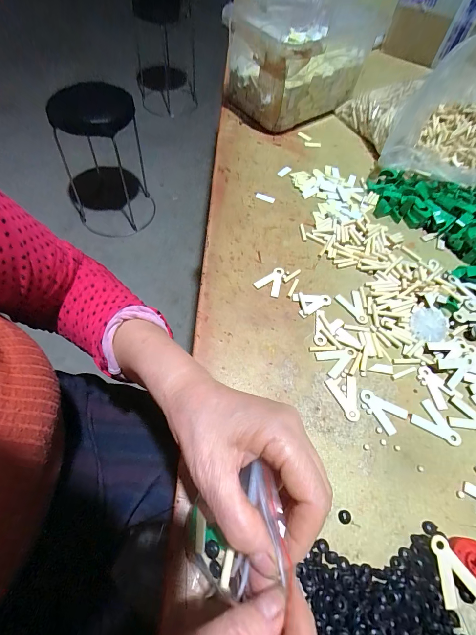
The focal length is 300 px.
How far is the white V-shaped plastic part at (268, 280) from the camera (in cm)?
37.1
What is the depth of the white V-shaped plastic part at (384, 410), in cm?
30.0
